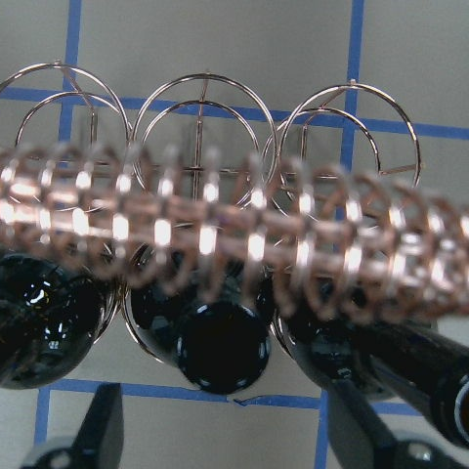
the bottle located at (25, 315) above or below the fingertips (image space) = above
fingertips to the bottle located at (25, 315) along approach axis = 0.9 inches
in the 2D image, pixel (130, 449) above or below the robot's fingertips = below
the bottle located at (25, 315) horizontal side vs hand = left
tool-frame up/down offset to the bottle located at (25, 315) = up: 1.0 inches
